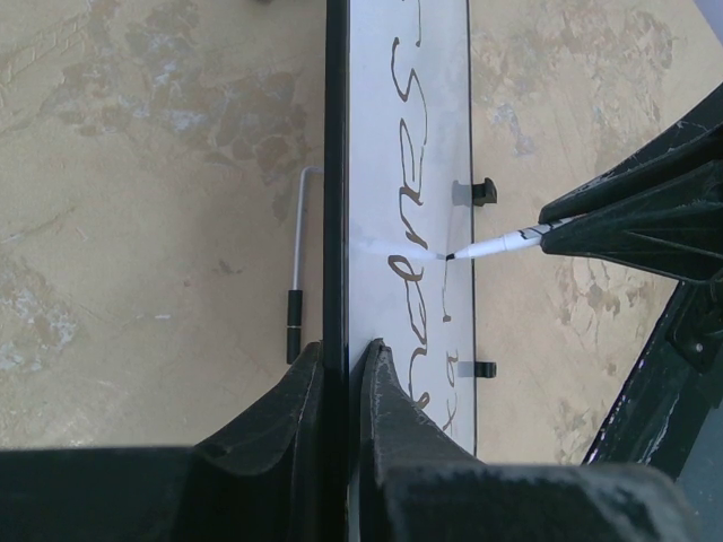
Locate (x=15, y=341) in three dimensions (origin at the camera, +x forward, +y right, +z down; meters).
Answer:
(0.296, -0.210, 0.043)

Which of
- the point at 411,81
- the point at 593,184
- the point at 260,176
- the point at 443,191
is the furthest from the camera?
the point at 260,176

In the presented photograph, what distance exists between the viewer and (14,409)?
0.29 m

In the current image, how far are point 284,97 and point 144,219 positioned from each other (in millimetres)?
139

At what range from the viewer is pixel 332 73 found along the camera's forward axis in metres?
0.13

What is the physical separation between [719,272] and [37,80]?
40.2 centimetres

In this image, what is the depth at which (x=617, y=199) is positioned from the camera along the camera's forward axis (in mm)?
225

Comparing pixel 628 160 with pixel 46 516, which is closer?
pixel 46 516

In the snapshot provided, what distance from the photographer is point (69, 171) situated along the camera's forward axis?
1.033 ft

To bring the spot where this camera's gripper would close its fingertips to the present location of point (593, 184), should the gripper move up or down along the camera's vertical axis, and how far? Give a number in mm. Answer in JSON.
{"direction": "up", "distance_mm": 67}

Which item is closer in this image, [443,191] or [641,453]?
[443,191]

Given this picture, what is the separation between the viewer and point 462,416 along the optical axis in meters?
0.32

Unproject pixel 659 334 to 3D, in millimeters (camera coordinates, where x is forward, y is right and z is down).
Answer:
(510, 321, 69)

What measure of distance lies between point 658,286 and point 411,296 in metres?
0.45

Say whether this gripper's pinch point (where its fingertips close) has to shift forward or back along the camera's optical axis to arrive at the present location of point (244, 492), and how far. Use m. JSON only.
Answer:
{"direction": "back", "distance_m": 0.101}

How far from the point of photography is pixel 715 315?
0.54 meters

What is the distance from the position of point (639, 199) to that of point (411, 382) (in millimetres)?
128

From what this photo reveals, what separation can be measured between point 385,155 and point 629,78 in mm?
499

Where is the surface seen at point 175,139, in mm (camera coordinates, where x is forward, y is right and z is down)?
(341, -130, -92)

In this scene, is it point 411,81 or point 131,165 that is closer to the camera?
point 411,81

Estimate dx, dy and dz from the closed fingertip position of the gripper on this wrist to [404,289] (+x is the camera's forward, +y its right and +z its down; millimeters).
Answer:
(35, 21, -19)

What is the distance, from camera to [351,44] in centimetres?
13.5

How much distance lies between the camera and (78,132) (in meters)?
0.32

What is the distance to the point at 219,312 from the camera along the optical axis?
1.126 feet

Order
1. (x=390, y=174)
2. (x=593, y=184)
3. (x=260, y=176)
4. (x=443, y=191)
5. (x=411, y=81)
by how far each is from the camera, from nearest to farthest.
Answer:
(x=390, y=174) < (x=411, y=81) < (x=593, y=184) < (x=443, y=191) < (x=260, y=176)

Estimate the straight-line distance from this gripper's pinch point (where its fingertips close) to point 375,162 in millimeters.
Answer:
61

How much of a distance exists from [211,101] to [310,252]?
13.0 centimetres
